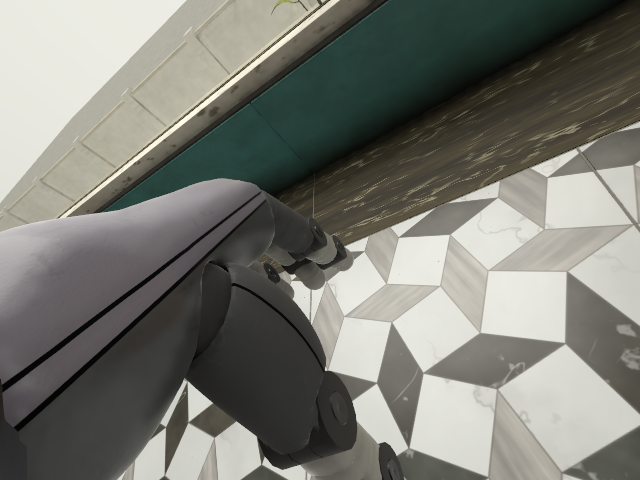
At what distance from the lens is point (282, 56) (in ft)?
2.433

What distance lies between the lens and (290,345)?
8.0cm

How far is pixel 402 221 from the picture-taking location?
0.667 metres

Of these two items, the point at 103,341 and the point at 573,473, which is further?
the point at 573,473

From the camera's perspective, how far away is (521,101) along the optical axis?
653mm

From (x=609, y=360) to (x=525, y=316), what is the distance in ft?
0.304

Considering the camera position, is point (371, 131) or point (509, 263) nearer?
point (509, 263)

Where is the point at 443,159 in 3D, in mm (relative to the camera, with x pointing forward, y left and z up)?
(691, -242, 157)

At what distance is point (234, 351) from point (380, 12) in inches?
29.14

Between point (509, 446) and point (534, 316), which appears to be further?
point (534, 316)

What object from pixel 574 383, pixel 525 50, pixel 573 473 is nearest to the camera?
pixel 573 473

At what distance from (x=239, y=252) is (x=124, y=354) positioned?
46mm

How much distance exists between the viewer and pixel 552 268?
0.466 metres

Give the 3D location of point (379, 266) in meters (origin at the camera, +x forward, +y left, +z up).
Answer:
(0.640, -0.108, -0.048)

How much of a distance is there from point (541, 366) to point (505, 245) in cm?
17.7

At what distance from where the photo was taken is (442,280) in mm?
550

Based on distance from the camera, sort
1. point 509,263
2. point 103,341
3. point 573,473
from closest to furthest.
point 103,341 → point 573,473 → point 509,263

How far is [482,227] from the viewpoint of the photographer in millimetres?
559

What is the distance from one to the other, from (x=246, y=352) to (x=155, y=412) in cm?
2.0

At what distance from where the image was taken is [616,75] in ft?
1.855

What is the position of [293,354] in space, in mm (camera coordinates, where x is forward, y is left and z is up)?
(81, 6, -26)

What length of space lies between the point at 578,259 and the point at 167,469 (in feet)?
2.565

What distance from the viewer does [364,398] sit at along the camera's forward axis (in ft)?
1.710
